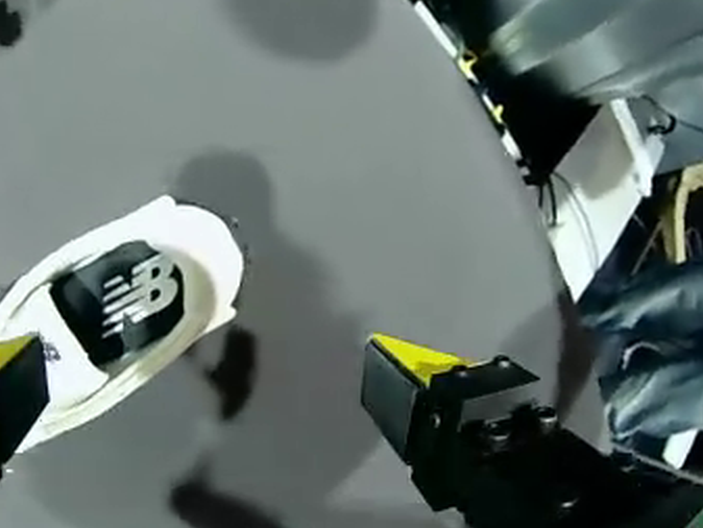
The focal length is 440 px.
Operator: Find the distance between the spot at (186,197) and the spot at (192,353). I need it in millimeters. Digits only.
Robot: 108
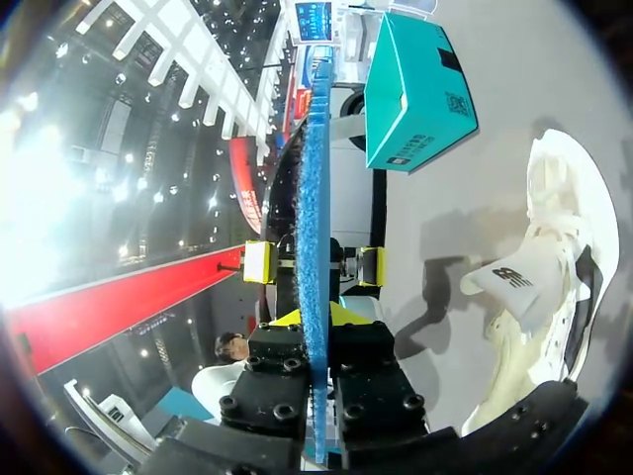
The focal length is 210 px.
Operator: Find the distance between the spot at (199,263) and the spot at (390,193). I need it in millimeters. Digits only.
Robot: 5302
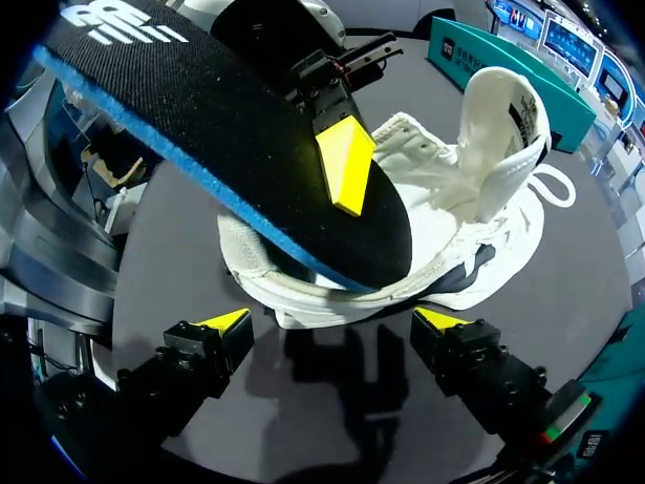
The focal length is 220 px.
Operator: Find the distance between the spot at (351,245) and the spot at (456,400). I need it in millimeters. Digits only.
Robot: 180
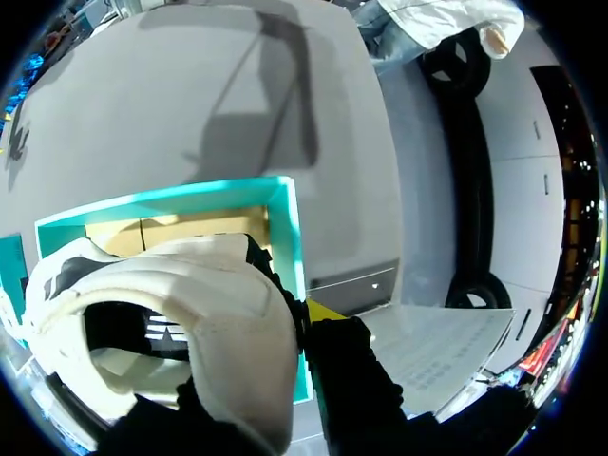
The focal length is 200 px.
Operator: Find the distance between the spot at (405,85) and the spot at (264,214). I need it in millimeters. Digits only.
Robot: 1733
